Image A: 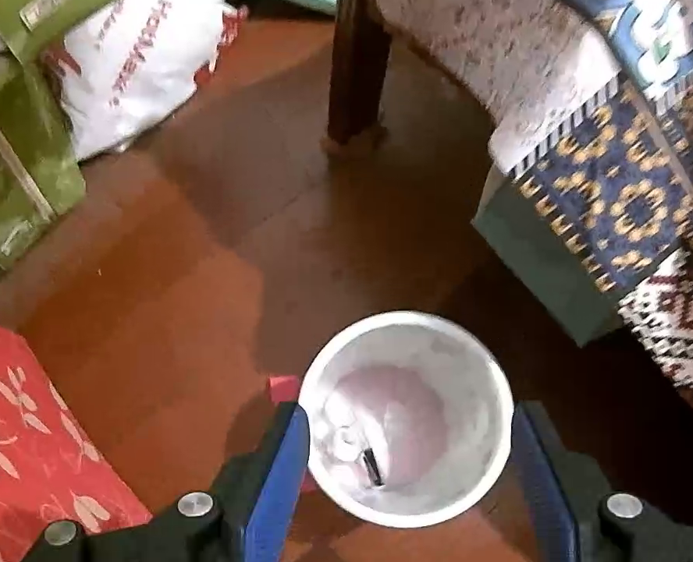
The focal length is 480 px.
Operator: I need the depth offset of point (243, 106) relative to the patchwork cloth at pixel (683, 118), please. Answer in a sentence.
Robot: Measured from the camera, point (243, 106) sits behind the patchwork cloth at pixel (683, 118) by 0.476 m.
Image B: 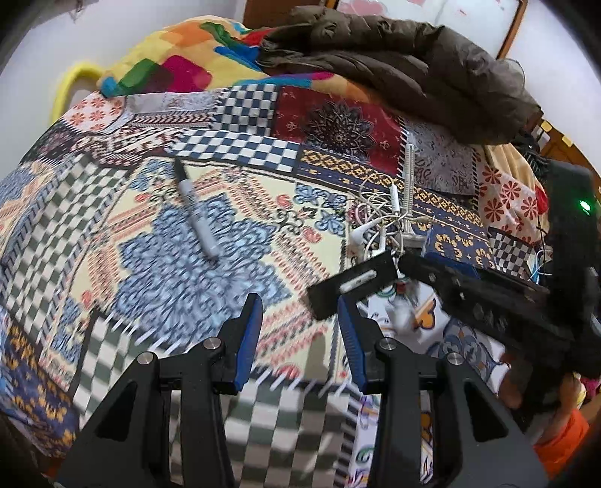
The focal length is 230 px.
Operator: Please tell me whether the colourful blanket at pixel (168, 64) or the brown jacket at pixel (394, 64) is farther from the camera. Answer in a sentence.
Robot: Out of the colourful blanket at pixel (168, 64) and the brown jacket at pixel (394, 64), the one further from the camera is the colourful blanket.
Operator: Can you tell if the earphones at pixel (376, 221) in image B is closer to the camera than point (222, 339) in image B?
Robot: no
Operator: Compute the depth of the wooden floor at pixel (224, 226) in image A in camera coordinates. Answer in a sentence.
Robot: Measured from the camera, the wooden floor at pixel (224, 226) in image A is 0.648 m away.
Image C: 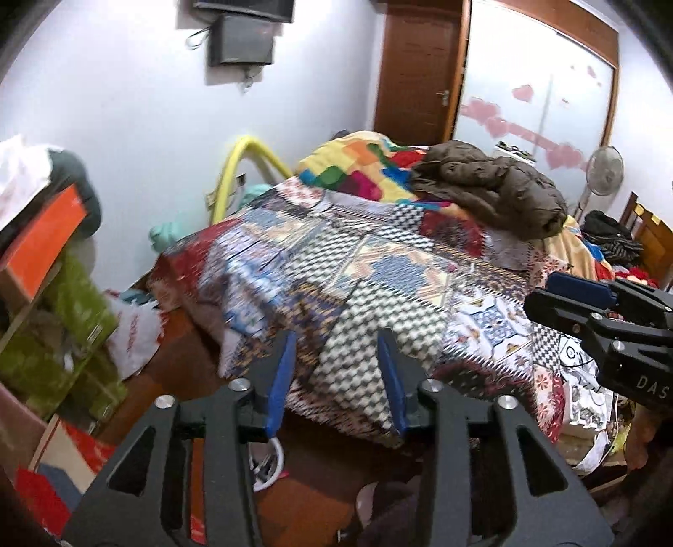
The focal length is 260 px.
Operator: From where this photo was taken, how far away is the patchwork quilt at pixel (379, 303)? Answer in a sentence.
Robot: The patchwork quilt at pixel (379, 303) has a depth from the camera of 0.477 m.
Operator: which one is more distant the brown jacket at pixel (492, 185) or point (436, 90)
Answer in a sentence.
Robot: Of the brown jacket at pixel (492, 185) and point (436, 90), the one farther from the camera is point (436, 90).
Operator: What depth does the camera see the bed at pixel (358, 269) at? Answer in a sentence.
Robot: Measured from the camera, the bed at pixel (358, 269) is 0.555 m away.
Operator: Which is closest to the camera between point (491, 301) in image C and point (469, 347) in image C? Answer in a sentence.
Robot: Of the two, point (491, 301) in image C and point (469, 347) in image C, the one nearest the camera is point (469, 347) in image C.
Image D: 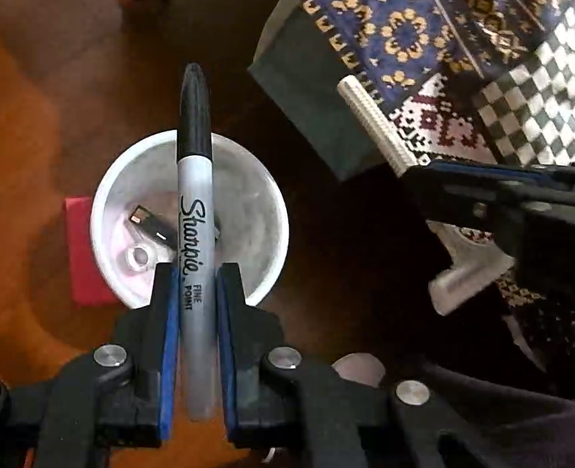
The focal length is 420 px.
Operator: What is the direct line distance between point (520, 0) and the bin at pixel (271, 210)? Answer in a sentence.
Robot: Taking depth into account, point (520, 0) and the bin at pixel (271, 210) are 0.305 m apart.
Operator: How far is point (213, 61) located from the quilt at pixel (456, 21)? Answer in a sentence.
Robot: The estimated distance from the quilt at pixel (456, 21) to point (213, 61) is 0.429 m.
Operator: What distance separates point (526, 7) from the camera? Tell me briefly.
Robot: Point (526, 7) is at a depth of 0.258 m.
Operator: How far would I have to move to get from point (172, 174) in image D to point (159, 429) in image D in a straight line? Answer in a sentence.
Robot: As the crow flies, point (172, 174) in image D to point (159, 429) in image D is 0.419 m.
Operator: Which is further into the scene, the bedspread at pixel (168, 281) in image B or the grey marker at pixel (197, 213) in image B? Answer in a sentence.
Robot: For the bedspread at pixel (168, 281) in image B versus the grey marker at pixel (197, 213) in image B, the deeper object is the grey marker.
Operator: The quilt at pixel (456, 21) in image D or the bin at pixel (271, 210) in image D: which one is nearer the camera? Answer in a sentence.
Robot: Looking at the quilt at pixel (456, 21) in image D and the bin at pixel (271, 210) in image D, what sits nearer the lens is the quilt.
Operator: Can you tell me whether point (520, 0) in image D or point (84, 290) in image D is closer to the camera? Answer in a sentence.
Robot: Between point (520, 0) in image D and point (84, 290) in image D, the one that comes first in depth is point (520, 0) in image D.
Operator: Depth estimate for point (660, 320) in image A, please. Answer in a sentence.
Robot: In camera coordinates, point (660, 320) in image A has a depth of 0.294 m.
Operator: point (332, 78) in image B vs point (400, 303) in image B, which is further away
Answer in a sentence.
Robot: When point (332, 78) in image B and point (400, 303) in image B are compared by camera distance, the farther is point (332, 78) in image B.
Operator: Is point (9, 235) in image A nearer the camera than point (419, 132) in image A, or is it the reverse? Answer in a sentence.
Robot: Measured from the camera, the closer of point (9, 235) in image A and point (419, 132) in image A is point (9, 235) in image A.
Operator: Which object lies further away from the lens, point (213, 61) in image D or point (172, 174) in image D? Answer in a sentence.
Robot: In terms of distance to the camera, between point (213, 61) in image D and point (172, 174) in image D the larger belongs to point (213, 61) in image D.
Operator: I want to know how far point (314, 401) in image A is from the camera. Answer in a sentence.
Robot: Point (314, 401) in image A lies at roughly 0.405 m from the camera.
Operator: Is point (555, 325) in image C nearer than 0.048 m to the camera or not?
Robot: no
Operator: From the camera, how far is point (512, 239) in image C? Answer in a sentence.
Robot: The range from the camera to point (512, 239) in image C is 0.640 m.
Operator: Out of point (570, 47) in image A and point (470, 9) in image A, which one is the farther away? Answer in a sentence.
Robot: Seen from the camera, of point (570, 47) in image A and point (470, 9) in image A the further one is point (470, 9) in image A.
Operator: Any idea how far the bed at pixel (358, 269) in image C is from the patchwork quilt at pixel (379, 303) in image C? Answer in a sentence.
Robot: distance from the bed at pixel (358, 269) in image C to the patchwork quilt at pixel (379, 303) in image C is roughly 0.106 m
